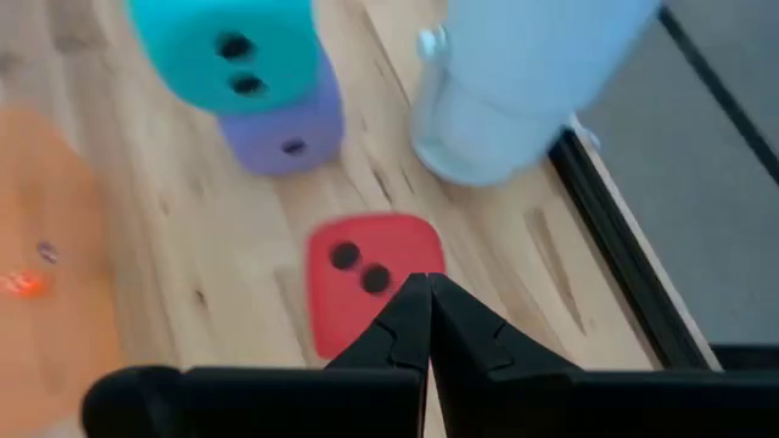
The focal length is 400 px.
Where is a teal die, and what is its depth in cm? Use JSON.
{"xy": [231, 48], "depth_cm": 18.3}
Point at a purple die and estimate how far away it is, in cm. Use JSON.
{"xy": [285, 139], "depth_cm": 26.4}
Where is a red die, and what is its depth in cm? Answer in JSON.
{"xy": [369, 250], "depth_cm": 22.0}
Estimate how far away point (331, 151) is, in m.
0.30
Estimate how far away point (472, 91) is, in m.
0.22
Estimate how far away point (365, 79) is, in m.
0.35
